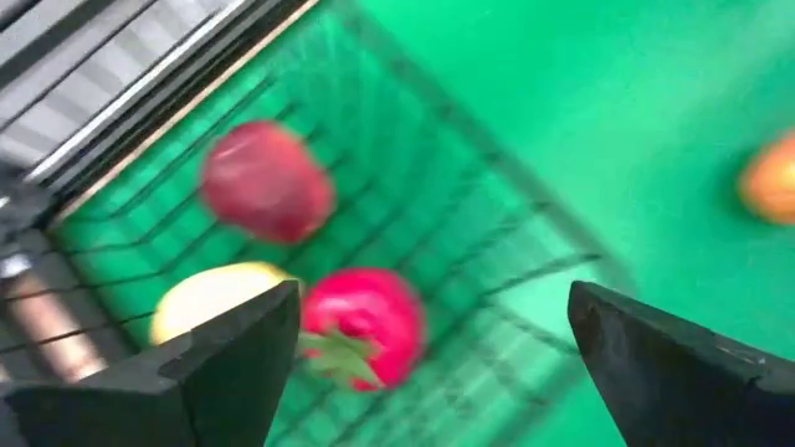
In the real world, how wide is the red apple?
[1] 5 inches
[2] 3 inches

2

